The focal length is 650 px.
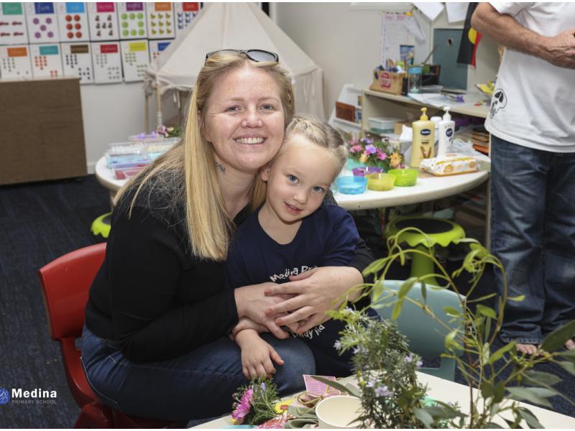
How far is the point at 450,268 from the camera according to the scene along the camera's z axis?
3.43 metres

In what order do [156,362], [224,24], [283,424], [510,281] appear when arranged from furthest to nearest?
[224,24]
[510,281]
[156,362]
[283,424]

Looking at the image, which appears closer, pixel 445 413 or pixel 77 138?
pixel 445 413

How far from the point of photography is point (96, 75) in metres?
5.47

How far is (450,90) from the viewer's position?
379 cm

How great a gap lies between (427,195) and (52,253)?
230 centimetres

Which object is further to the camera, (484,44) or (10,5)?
(10,5)

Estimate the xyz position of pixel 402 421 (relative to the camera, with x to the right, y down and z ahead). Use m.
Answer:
(0.13, 0.24, 0.74)

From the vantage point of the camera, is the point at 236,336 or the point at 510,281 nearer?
the point at 236,336

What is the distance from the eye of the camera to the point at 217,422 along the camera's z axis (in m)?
1.14

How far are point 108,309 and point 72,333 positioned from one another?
27 centimetres

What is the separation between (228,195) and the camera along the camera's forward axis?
5.08 feet

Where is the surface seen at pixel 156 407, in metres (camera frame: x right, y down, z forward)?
(-0.29, 0.43, 1.45)

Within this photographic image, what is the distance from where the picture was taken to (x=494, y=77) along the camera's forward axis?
353 cm

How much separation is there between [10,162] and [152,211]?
4.16 metres

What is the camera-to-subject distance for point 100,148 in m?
5.64

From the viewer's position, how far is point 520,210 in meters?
2.50

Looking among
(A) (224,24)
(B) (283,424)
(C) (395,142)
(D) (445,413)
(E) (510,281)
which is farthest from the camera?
(A) (224,24)

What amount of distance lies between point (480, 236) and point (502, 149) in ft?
3.75

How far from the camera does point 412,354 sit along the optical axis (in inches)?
30.4

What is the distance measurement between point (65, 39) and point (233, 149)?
4.44 meters

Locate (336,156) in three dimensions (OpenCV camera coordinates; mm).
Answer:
(114, -136, 1496)

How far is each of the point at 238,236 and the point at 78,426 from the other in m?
0.62
